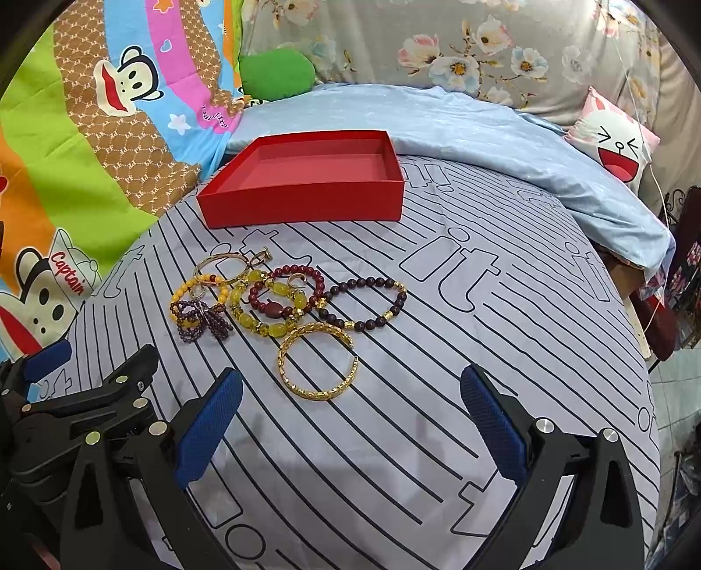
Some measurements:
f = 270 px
Estimate depth: point 481,420.
=> 3.6 inches
Depth order question: does the striped bedsheet at pixel 504,351 come after point 216,261 going away from the camera? Write 1 for yes and 0 for no.
=> 0
Point 348,167 — depth?
=> 16.0 inches
what is distance of the red box to the camera
=> 11.3 inches
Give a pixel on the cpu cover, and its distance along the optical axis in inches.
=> no cpu cover in view
